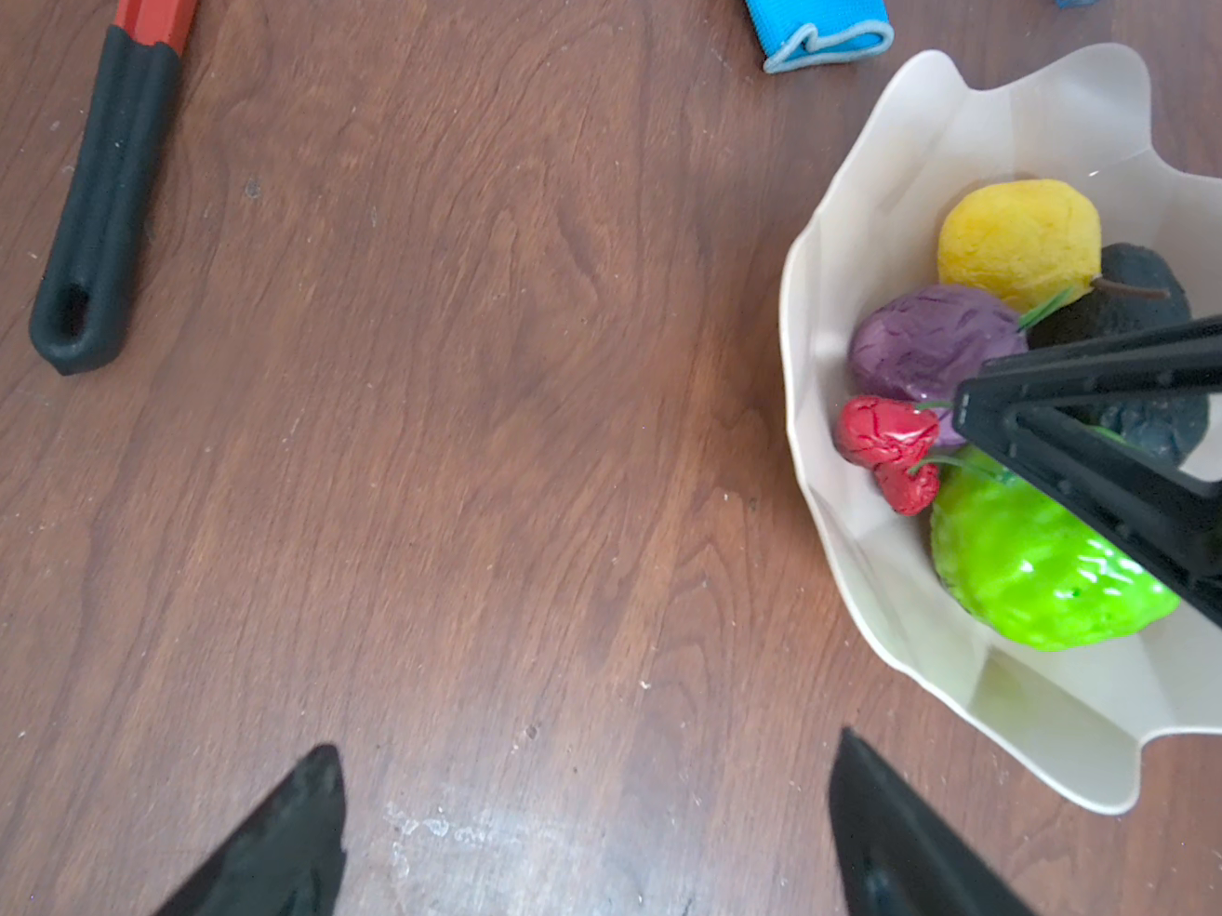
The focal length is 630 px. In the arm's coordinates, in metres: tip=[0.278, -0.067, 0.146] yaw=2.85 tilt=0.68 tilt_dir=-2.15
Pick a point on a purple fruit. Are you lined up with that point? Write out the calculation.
Purple fruit: at (925, 342)
Where the gripper would land if lowered straight down: (499, 632)
Error right in the image ≈ 0.144 m
Error up in the image ≈ 0.094 m
Image right, in the arm's axes = (cos(yaw), sin(yaw)) = (cos(2.85), sin(2.85)) = (-0.958, 0.287)
Image up, in the arm's axes = (-sin(yaw), cos(yaw)) = (-0.287, -0.958)
Move = error right * image right + error up * image up = 0.144 * (-0.958, 0.287) + 0.094 * (-0.287, -0.958) = (-0.165, -0.049) m
Target = tip + move = (0.278, -0.067) + (-0.165, -0.049) = (0.113, -0.116) m
Distance to move = sqrt((-0.165)^2 + (-0.049)^2) = 0.172 m
Lined up (within 0.02 m)? 0.172 >= 0.02, so no
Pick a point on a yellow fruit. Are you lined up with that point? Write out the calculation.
Yellow fruit: at (1025, 231)
Where the gripper would land if lowered straight down: (499, 632)
Error right in the image ≈ 0.190 m
Error up in the image ≈ 0.137 m
Image right, in the arm's axes = (cos(yaw), sin(yaw)) = (cos(2.85), sin(2.85)) = (-0.958, 0.287)
Image up, in the arm's axes = (-sin(yaw), cos(yaw)) = (-0.287, -0.958)
Move = error right * image right + error up * image up = 0.190 * (-0.958, 0.287) + 0.137 * (-0.287, -0.958) = (-0.221, -0.077) m
Target = tip + move = (0.278, -0.067) + (-0.221, -0.077) = (0.057, -0.144) m
Distance to move = sqrt((-0.221)^2 + (-0.077)^2) = 0.234 m
Lined up (within 0.02 m)? 0.234 >= 0.02, so no
